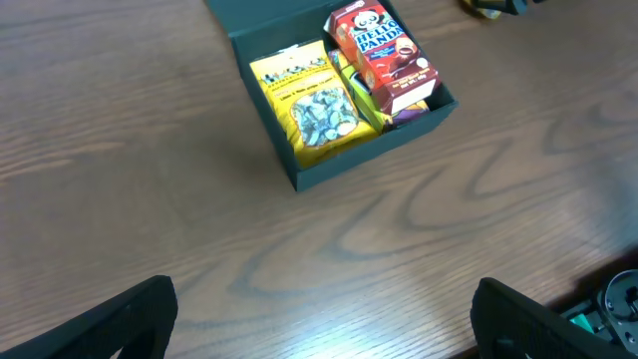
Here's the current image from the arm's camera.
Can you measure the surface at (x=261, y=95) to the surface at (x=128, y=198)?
0.206 m.
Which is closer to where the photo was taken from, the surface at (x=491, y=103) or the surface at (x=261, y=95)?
The surface at (x=261, y=95).
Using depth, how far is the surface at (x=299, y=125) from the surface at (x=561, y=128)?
0.372 m.
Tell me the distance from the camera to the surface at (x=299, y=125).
0.390 m.
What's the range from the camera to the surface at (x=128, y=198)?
0.386 m.
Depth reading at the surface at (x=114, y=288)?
0.358 m.
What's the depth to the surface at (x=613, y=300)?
0.361 m.
